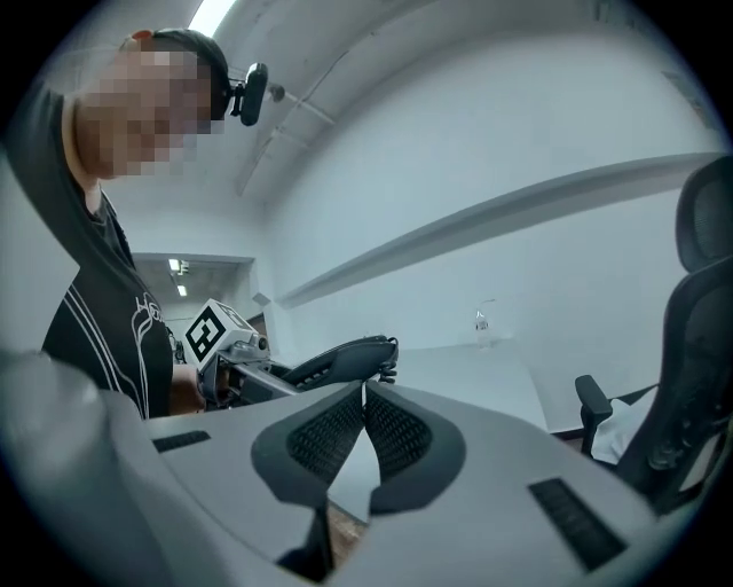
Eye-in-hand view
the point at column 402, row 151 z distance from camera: 92.9 centimetres.
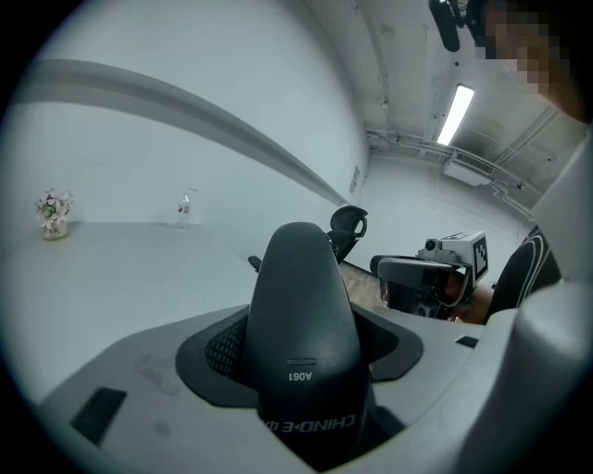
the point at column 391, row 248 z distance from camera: 284.9 centimetres.
